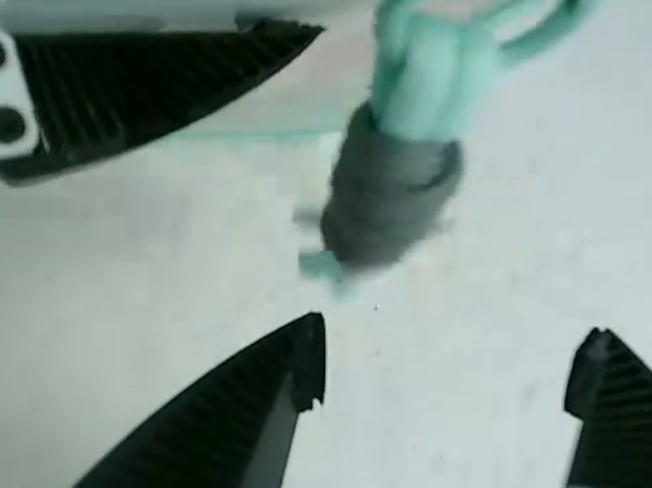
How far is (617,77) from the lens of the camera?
1.013 feet

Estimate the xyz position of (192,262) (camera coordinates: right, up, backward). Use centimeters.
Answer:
(-5.6, -0.8, -25.8)

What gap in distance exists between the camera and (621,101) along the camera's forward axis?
30.9 centimetres

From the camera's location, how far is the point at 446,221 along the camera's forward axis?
285mm

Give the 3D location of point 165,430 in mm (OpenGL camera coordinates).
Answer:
(-25, -30, -99)

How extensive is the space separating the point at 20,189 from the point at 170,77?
0.154m

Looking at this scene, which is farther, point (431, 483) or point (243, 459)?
point (431, 483)

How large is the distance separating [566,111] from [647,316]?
113 mm

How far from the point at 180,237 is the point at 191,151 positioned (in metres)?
0.037

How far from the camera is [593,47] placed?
30.6 cm

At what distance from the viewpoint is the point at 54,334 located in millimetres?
244

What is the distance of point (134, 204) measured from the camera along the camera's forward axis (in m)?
0.255

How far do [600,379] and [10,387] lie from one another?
0.216 m

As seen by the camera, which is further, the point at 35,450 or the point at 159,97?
the point at 35,450

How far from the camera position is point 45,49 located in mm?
113

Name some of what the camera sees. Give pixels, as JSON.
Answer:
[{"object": "looped mint-green cord", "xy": [450, 38]}]

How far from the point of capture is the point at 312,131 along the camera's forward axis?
269mm
